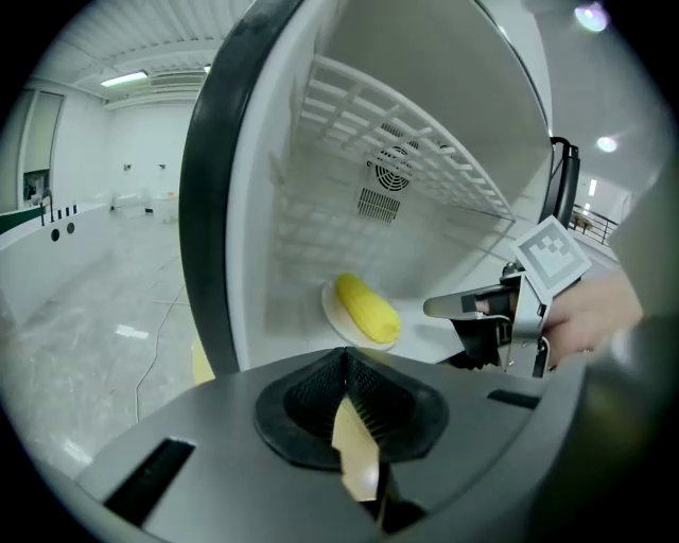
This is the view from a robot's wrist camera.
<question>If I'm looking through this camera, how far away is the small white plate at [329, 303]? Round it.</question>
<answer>Roughly 26 centimetres.</answer>
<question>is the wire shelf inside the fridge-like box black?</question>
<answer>No, it's white.</answer>
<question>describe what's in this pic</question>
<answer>A gripper's wrist view into an open white fridge-like compartment with a yellow corn-like item on a white plate, a second gripper with a square marker tag and someone's hand on the right, and a bright white room on the left.</answer>
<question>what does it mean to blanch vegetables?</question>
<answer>Boil them briefly, then chill in ice water.</answer>
